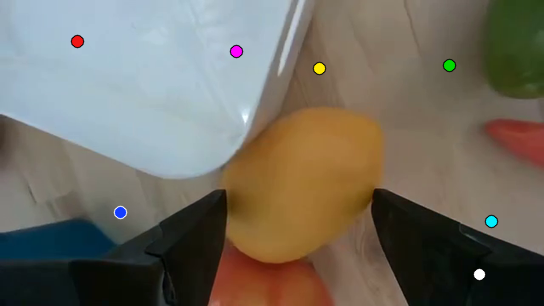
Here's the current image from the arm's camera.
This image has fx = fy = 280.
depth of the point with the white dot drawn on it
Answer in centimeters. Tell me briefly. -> Looks like 5.7 cm.
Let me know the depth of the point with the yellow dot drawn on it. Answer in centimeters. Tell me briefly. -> Close to 14.8 cm.
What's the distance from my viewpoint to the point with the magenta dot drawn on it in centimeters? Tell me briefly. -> Roughly 15.1 cm from the viewpoint.
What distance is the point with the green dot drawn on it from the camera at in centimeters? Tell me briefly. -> Close to 13.7 cm.
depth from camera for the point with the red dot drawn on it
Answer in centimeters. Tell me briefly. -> The point with the red dot drawn on it sits about 16.6 cm away.
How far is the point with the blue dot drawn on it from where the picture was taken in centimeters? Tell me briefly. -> Looks like 17.7 cm.
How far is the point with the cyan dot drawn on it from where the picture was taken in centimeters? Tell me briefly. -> Looks like 14.1 cm.
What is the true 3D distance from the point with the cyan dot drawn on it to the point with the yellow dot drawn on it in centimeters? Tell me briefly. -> Roughly 12.0 cm.
